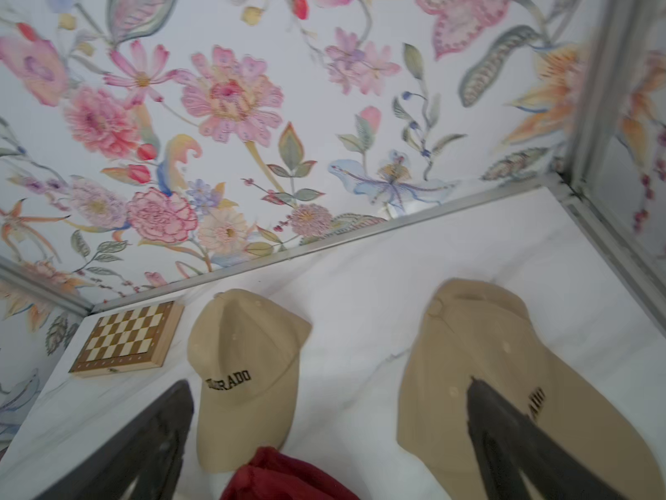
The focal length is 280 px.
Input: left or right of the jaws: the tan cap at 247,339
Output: Left.
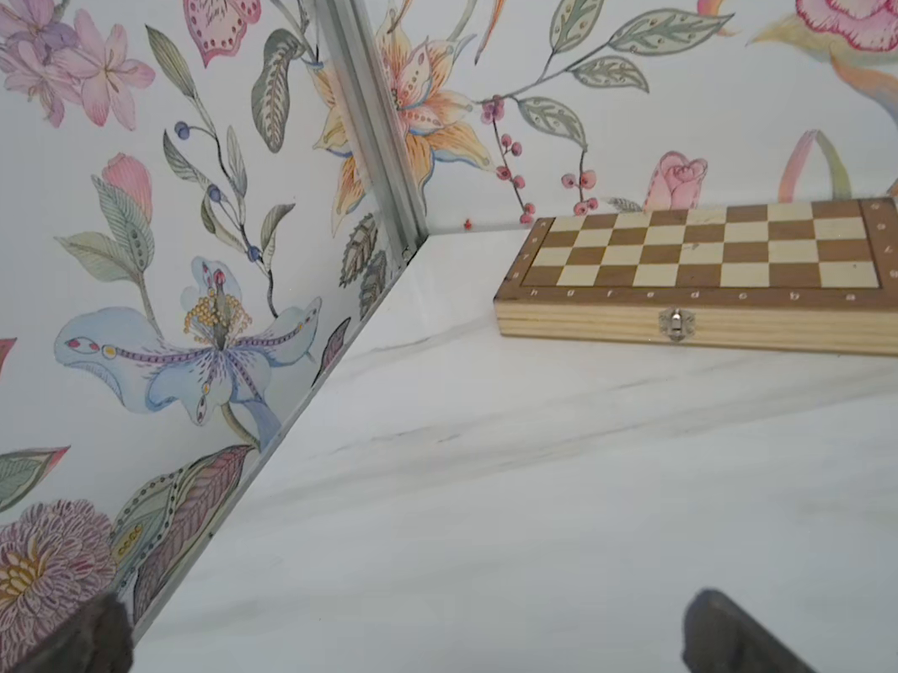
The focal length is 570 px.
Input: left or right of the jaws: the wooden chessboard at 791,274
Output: Right.
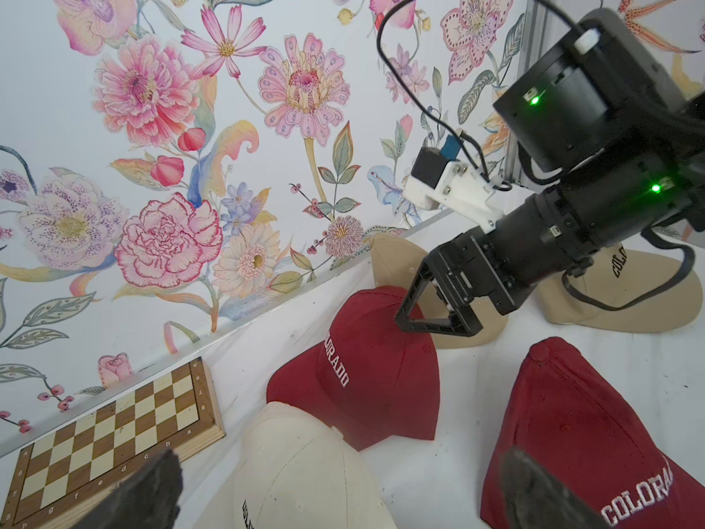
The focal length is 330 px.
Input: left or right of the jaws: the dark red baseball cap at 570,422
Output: Right.
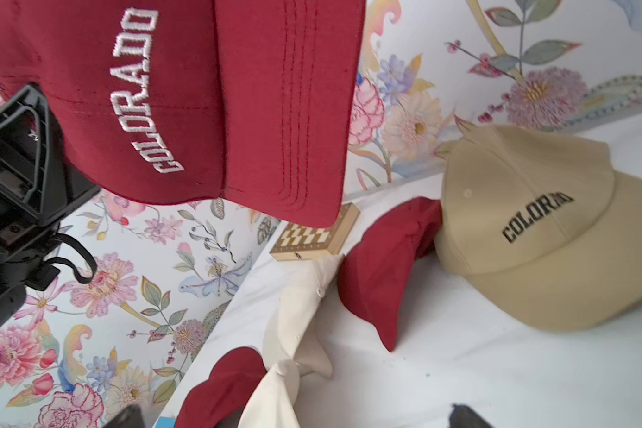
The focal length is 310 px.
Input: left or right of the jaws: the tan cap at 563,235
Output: Right.
